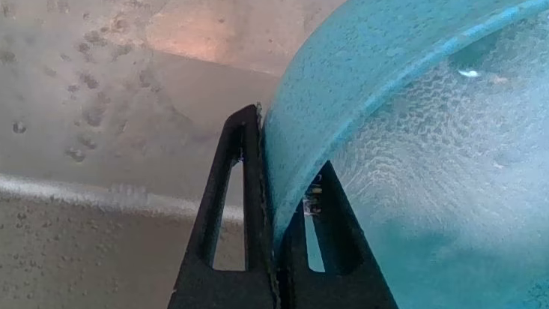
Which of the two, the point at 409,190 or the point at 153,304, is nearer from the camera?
the point at 409,190

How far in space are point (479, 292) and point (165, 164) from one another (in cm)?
22.0

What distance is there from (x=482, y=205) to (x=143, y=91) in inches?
8.35

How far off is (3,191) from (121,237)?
0.087 metres

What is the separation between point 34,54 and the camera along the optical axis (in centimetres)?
27.9

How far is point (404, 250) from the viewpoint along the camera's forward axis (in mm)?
185

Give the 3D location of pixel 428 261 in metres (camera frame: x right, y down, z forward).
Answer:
(0.056, 0.039, 0.187)

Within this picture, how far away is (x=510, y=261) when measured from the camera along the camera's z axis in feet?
0.611

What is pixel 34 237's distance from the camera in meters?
0.298

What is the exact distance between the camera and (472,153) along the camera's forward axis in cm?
18.1

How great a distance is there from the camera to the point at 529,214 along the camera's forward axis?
18.5cm

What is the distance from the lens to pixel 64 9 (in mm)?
272

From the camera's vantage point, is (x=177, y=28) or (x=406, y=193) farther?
(x=177, y=28)

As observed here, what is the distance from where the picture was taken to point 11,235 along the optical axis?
0.293 m

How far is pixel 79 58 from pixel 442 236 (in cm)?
22.7

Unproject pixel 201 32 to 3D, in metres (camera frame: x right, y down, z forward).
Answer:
(-0.047, -0.077, 0.305)

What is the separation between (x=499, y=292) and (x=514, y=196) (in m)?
0.035

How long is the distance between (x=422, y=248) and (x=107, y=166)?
22.3 centimetres

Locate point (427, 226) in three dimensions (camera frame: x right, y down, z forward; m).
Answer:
(0.055, 0.026, 0.187)

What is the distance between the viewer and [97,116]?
310 millimetres

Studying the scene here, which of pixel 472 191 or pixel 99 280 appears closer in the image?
pixel 472 191
